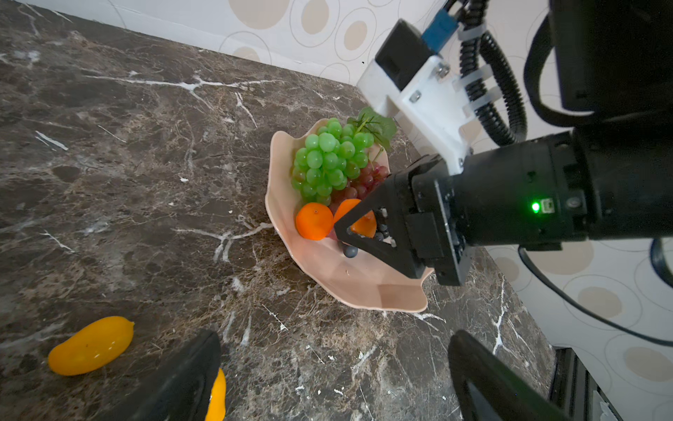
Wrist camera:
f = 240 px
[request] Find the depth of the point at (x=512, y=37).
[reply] 50.1 centimeters.
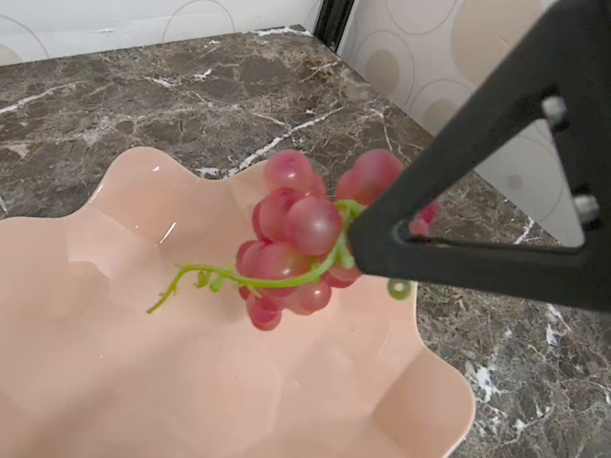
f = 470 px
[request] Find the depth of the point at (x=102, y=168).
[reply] 36.3 centimeters.
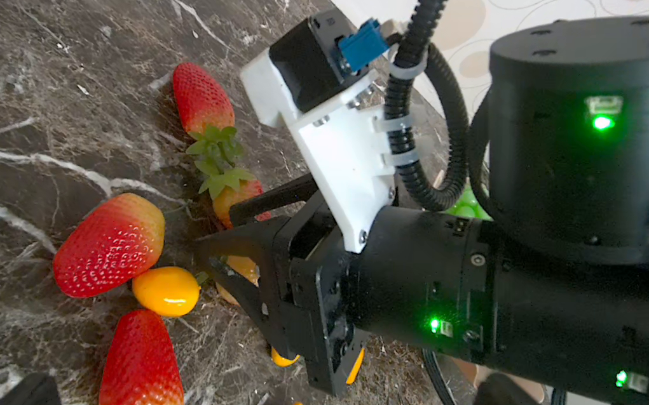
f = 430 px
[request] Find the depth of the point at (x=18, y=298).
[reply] 18.7 centimeters.
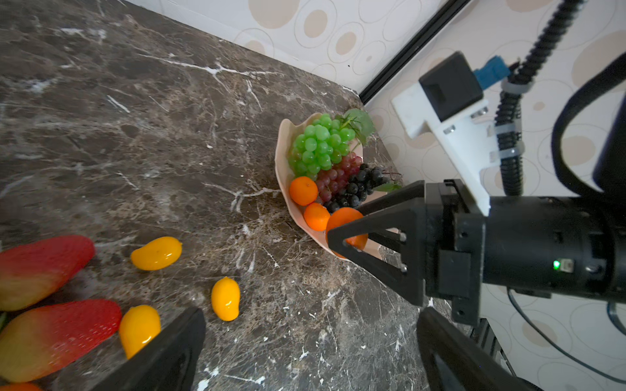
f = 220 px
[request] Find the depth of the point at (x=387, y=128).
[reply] 74.8 centimeters.
